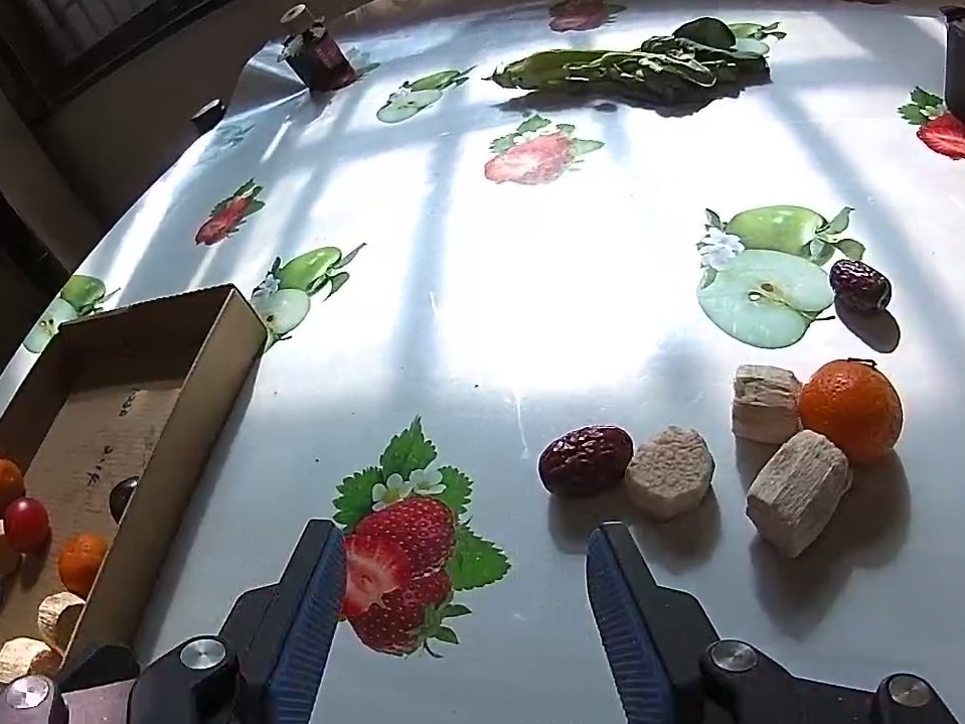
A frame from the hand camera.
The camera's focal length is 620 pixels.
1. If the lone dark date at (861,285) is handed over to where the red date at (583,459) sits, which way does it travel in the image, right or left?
left
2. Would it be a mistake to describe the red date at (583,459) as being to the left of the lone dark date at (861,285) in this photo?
no
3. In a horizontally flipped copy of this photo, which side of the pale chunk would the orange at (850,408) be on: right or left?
left
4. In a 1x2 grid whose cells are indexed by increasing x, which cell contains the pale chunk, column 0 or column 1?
column 1
